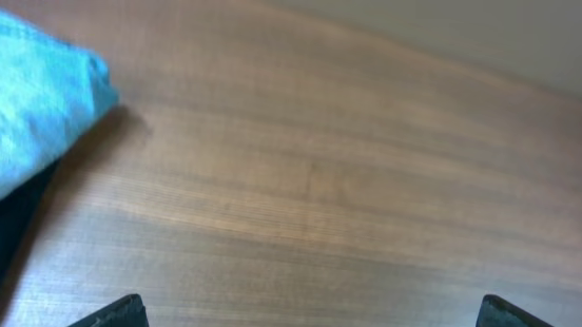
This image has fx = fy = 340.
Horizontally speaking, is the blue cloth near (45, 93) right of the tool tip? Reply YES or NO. NO
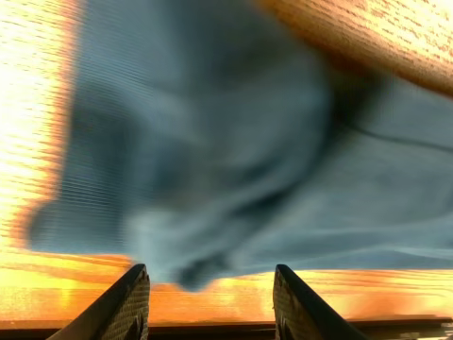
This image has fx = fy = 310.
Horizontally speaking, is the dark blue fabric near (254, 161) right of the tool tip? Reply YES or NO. YES
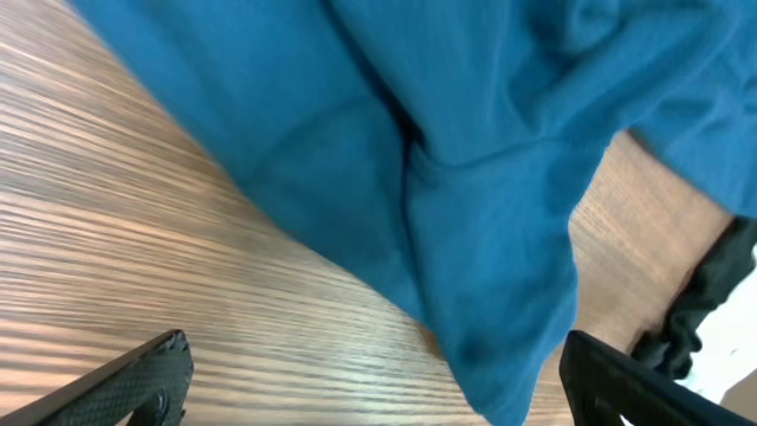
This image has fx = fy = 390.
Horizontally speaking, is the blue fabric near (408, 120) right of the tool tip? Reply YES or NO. YES
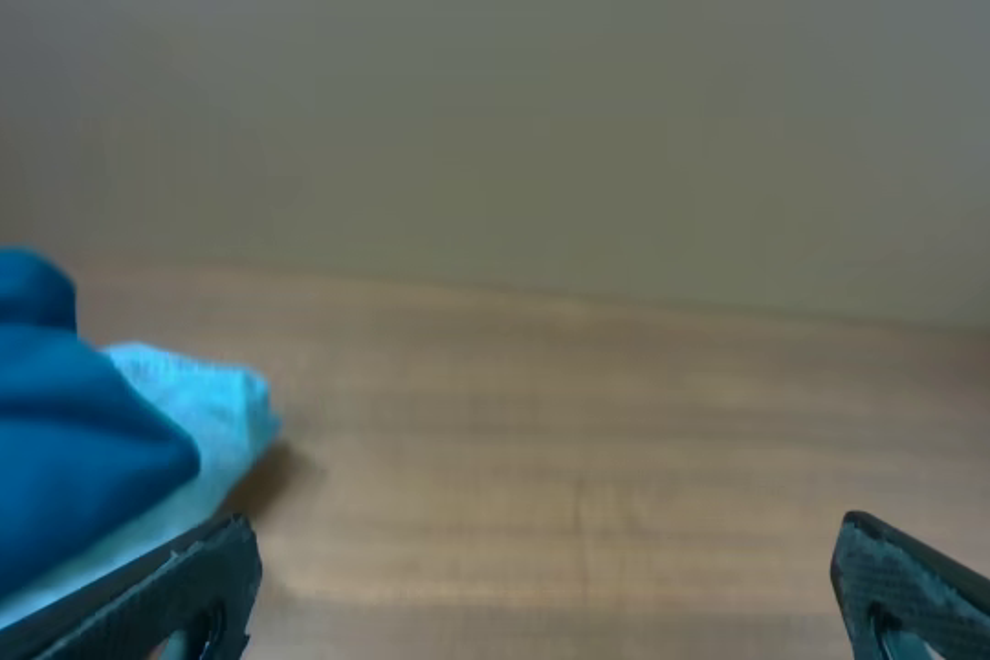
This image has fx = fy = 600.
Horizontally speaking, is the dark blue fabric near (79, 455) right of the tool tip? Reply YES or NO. NO
